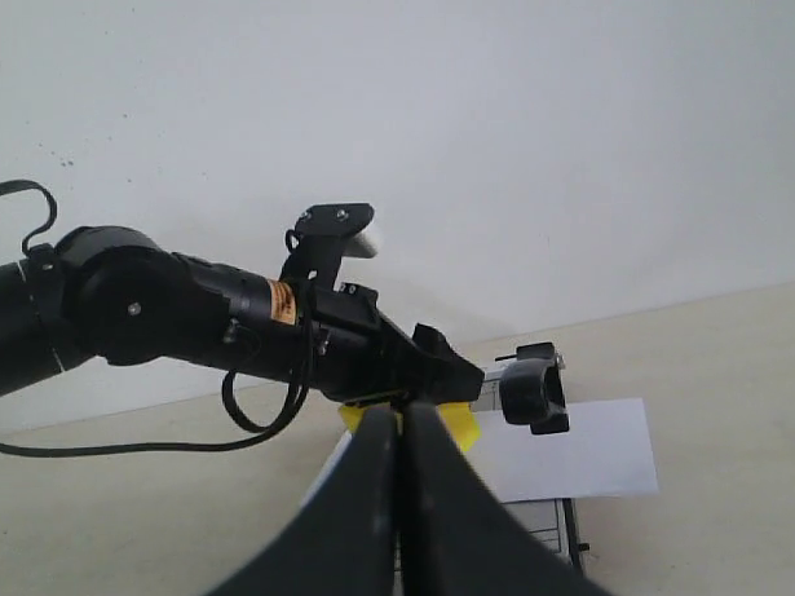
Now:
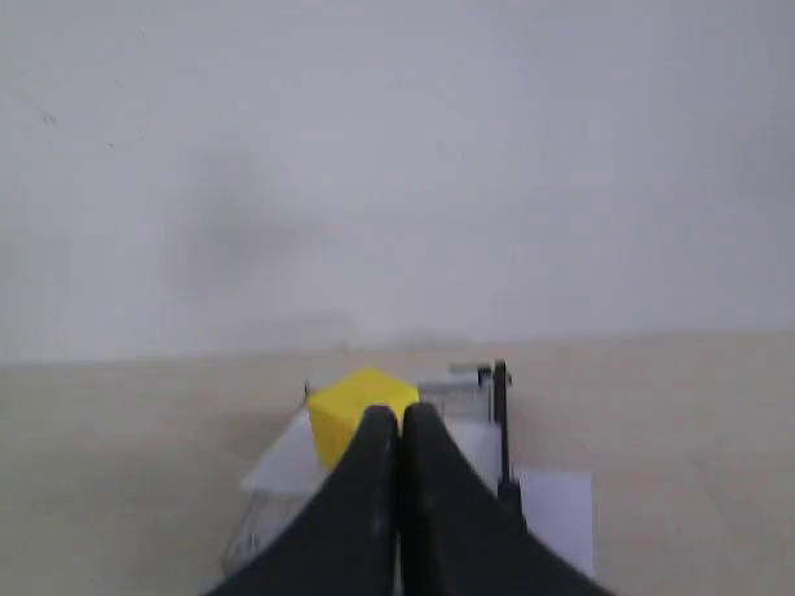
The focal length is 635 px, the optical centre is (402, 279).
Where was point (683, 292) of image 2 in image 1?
[734, 244]
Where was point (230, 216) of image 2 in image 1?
[255, 245]
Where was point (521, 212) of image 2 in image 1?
[546, 189]
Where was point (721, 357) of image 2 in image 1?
[789, 304]
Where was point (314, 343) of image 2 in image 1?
hidden
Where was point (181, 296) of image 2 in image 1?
hidden
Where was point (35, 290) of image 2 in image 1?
hidden
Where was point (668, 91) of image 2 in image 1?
[678, 33]
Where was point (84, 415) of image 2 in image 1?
[143, 465]
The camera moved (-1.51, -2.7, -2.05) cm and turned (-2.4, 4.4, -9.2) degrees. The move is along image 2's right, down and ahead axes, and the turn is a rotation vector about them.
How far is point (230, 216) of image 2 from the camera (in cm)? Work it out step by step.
Match in image 1: (255, 245)
Lens distortion: small
Corrected for the turn = (255, 245) rotated by (2.4, -4.4, 9.2) degrees = (212, 190)
Parallax in y = 190 - 216 = -26 px
Pixels from centre = 190 - 279 = -89 px
Depth = (focal length * move down - pixels from centre * move ahead) / parallax = (635 * (-2.7) - (-89) * (-2.05)) / (-26) = (-1714.5 - 182.45) / (-26) = -1896.95 / (-26) = 73.0 cm
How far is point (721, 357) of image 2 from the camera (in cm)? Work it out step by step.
Match in image 1: (789, 304)
Lens distortion: small
Corrected for the turn = (789, 304) rotated by (2.4, -4.4, 9.2) degrees = (718, 332)
Parallax in y = 332 - 357 = -25 px
Pixels from centre = 332 - 279 = 53 px
Depth = (focal length * move down - pixels from centre * move ahead) / parallax = (635 * (-2.7) - 53 * (-2.05)) / (-25) = (-1714.5 - (-108.65)) / (-25) = -1605.85 / (-25) = 64.2 cm
